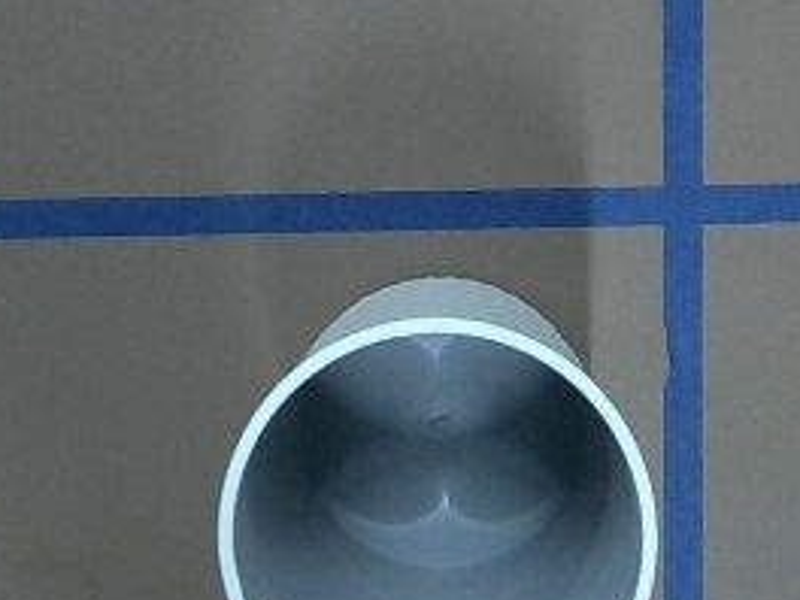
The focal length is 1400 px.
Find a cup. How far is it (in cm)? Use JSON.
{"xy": [437, 516], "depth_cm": 35.7}
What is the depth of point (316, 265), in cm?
35.6
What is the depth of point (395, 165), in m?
0.354
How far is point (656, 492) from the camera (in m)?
0.361
